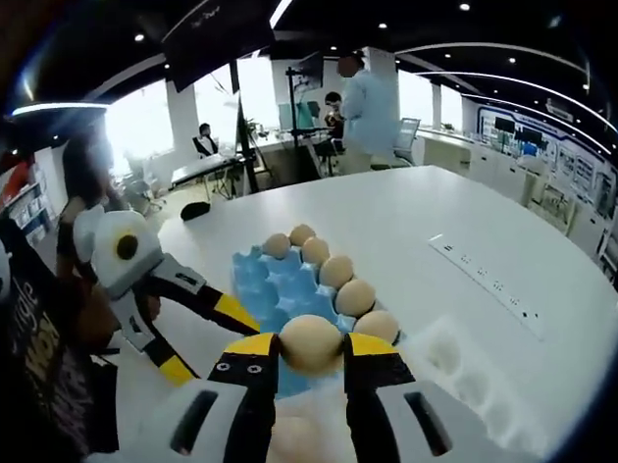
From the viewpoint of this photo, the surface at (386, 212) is 464 mm away.
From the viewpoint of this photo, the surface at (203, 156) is 2061 mm away.
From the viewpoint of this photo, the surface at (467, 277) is 258 mm away.
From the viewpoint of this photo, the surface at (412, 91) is 4206 mm away.
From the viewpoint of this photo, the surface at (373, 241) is 369 mm away.
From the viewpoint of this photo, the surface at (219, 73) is 3088 mm away.
